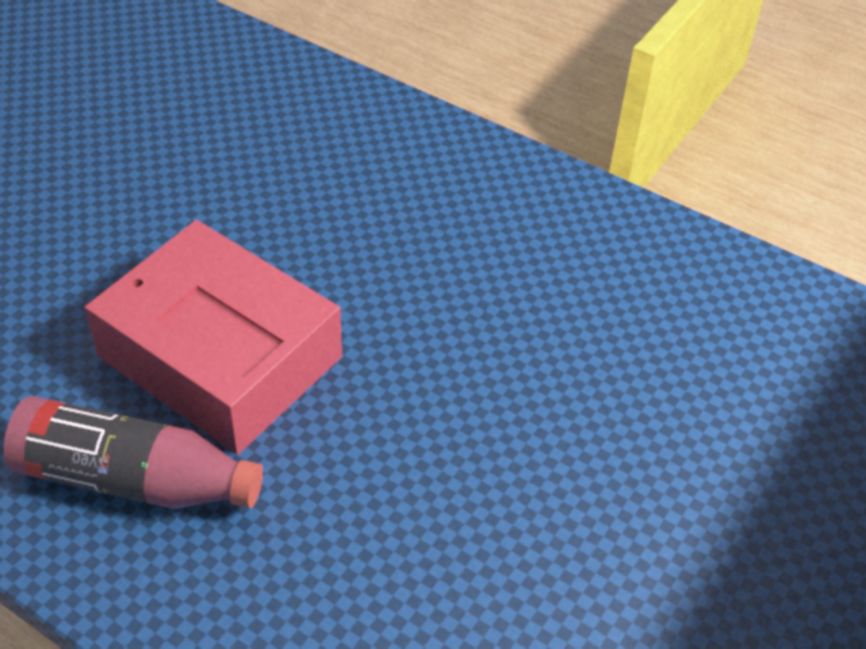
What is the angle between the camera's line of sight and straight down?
~41 deg

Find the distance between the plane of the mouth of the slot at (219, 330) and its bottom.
~0.4 cm

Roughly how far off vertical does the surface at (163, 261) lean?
~90 deg

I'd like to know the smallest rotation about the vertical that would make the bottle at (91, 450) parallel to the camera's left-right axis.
~13 deg

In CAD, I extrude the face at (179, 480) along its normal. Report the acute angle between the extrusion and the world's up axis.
~53 deg

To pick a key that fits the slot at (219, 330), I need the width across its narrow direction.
~4.3 cm

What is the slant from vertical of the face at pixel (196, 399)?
~0 deg

